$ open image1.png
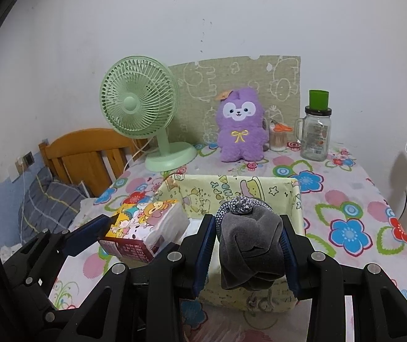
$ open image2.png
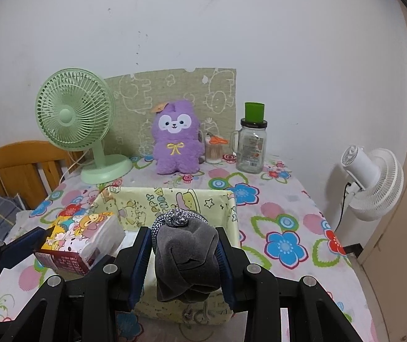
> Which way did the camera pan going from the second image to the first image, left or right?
left
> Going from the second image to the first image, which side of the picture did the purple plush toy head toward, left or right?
right
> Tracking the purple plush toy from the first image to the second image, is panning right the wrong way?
yes
